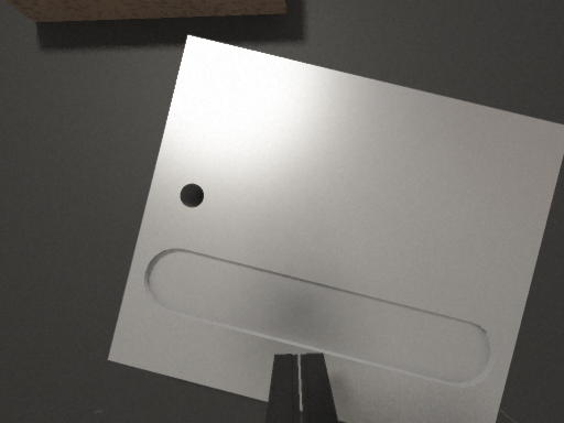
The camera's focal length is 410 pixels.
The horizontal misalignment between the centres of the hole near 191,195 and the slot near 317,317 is 8 cm.
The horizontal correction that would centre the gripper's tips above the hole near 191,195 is 7 cm.
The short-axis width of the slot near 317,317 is 3 cm.
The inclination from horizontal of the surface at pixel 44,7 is 90°.
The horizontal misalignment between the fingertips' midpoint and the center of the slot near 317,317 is 1 cm.
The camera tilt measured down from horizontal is 88°.
